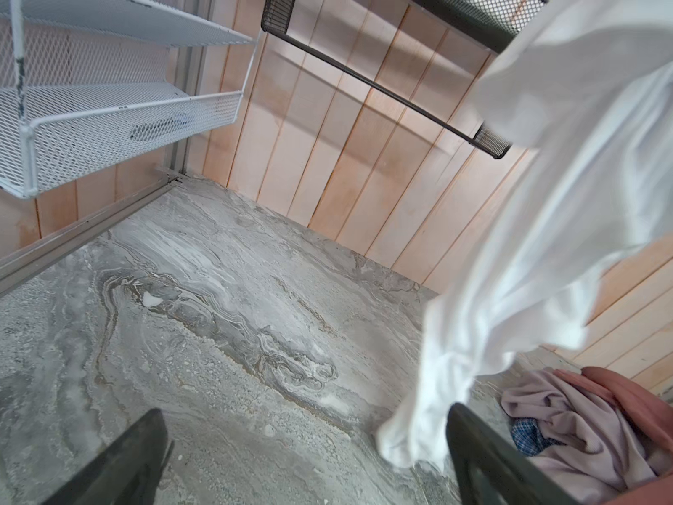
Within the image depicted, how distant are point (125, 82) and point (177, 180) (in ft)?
0.573

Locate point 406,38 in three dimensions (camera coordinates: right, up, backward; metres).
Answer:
(0.102, 0.299, -0.444)

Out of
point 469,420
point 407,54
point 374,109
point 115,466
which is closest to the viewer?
point 115,466

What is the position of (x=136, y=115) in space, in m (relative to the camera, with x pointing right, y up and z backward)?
(-0.177, 0.113, -0.234)

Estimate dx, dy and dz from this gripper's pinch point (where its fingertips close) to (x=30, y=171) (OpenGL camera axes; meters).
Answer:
(-0.166, 0.097, -0.054)

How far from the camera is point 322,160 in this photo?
0.533 m

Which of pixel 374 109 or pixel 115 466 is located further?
pixel 374 109

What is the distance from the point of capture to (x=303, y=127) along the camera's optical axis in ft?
1.671

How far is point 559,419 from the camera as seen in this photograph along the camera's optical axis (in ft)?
1.224

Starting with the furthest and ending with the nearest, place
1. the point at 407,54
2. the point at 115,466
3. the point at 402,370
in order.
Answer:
the point at 407,54
the point at 402,370
the point at 115,466

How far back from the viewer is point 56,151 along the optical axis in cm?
15.9

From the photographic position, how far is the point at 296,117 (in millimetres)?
501

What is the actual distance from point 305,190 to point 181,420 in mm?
422

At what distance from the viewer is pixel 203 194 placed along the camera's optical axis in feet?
1.581

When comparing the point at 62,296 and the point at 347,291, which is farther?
the point at 347,291

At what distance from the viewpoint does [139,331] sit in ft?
0.837

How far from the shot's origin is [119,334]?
24.5cm

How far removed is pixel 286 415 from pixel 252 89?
1.565 feet

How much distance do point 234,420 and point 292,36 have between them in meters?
0.497

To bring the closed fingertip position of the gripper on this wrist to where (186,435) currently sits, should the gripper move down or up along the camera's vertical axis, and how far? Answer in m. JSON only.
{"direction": "down", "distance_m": 0.087}

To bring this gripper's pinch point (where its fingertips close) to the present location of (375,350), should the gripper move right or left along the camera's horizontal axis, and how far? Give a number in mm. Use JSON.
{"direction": "right", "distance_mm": 62}

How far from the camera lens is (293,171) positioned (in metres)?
0.543

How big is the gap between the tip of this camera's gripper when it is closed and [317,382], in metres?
0.236

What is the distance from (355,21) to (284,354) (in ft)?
1.494

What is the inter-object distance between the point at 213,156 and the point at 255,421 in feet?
1.513

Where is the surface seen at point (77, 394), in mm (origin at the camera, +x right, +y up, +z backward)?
(-204, -104, -198)
